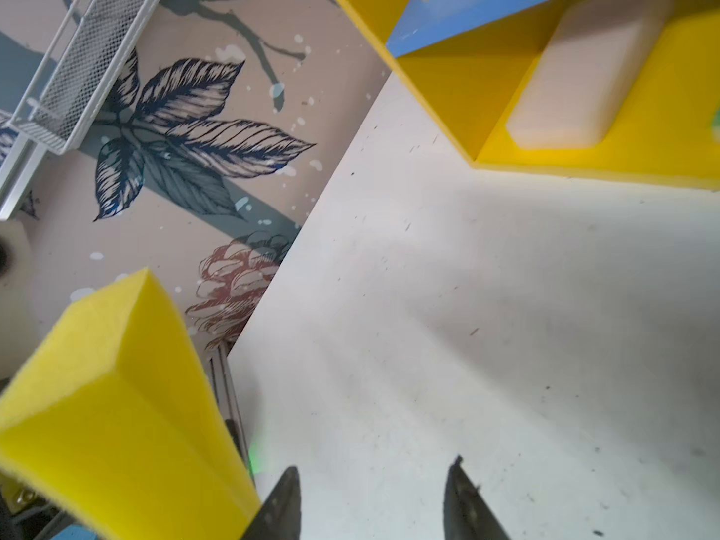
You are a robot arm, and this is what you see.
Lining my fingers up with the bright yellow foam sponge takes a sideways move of 6.2 centimeters left.
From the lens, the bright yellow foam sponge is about 7.9 centimeters away.
